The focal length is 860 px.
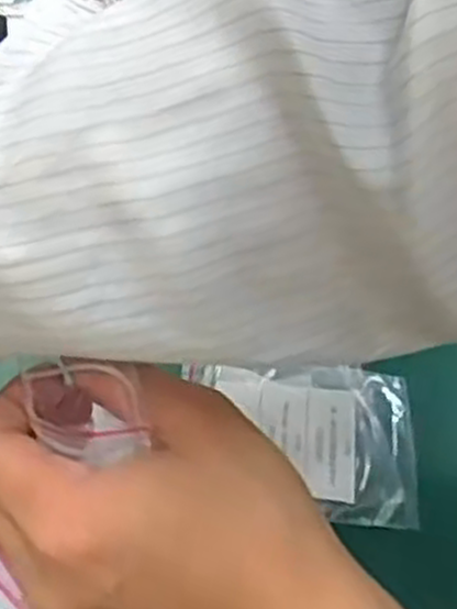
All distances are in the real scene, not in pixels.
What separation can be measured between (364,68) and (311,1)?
0.076 ft

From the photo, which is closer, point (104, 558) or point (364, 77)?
point (364, 77)

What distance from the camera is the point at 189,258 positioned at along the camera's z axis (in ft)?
0.78

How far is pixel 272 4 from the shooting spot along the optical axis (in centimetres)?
21.4

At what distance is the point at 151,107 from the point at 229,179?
2.9 cm

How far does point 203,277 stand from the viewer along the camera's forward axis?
0.24 metres

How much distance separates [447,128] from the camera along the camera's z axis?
0.692ft

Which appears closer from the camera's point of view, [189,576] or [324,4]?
[324,4]

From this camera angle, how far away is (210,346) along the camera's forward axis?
252 mm

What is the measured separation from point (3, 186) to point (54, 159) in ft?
0.05

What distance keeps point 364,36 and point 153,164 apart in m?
0.06

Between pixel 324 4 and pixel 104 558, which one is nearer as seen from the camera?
pixel 324 4

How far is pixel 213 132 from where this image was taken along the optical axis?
22.7cm

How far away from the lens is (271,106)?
22.4 cm

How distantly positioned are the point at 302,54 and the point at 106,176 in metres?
0.06

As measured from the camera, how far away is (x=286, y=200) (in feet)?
0.77

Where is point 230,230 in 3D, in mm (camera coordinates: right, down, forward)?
(0, -21, 235)

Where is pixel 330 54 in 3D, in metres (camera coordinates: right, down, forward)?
(0.026, -0.063, 0.214)

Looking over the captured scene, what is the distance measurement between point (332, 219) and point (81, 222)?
68 mm

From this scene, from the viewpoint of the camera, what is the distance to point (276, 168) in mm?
229

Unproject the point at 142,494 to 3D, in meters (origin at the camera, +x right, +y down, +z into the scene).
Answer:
(-0.027, 0.057, 0.273)
